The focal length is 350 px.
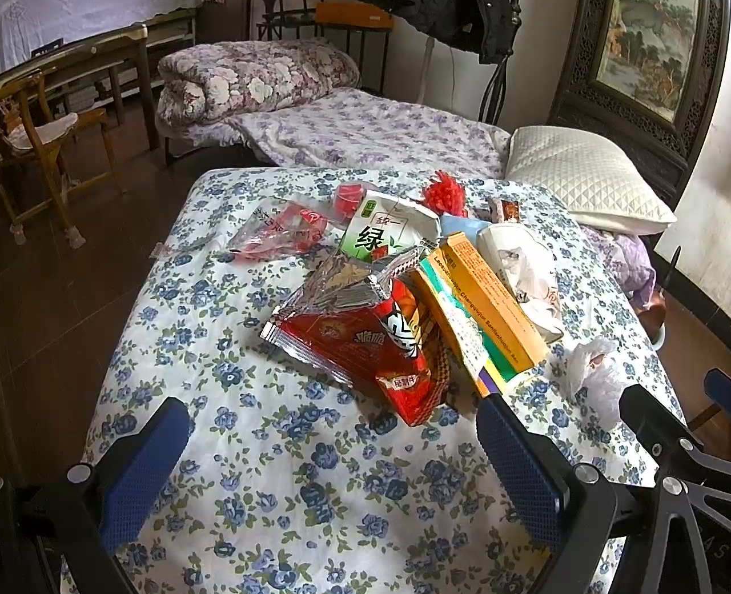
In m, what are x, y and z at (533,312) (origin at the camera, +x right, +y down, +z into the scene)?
(0.119, 0.011, 0.228)

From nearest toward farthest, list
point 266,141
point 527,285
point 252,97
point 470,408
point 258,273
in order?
point 470,408 < point 527,285 < point 258,273 < point 266,141 < point 252,97

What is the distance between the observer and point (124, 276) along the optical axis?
3.060 ft

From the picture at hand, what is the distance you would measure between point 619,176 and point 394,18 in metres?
1.397

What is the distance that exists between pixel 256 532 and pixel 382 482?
7.5 centimetres

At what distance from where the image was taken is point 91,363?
718 mm

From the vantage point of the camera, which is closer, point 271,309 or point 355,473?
point 355,473

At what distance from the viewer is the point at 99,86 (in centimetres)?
198.4

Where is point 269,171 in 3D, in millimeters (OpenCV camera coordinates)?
(-113, -152, 393)

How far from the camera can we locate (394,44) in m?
1.461

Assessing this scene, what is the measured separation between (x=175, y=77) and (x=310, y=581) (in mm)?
1489

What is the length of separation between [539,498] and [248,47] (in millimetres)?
1628

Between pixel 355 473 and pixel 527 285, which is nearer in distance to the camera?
pixel 355 473

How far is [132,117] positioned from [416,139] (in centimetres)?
225.5

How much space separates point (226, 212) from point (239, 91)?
953 millimetres

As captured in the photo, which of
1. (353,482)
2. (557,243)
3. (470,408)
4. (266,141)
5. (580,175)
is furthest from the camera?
(266,141)

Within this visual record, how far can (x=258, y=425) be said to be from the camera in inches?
7.53

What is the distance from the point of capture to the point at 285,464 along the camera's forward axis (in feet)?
0.583

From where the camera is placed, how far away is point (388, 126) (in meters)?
1.139

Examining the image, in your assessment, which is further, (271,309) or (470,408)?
(271,309)

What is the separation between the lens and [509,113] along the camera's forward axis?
127.4cm

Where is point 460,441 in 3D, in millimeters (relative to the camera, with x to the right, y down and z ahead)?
(59, 88, 198)

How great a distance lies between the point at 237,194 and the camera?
0.349 m
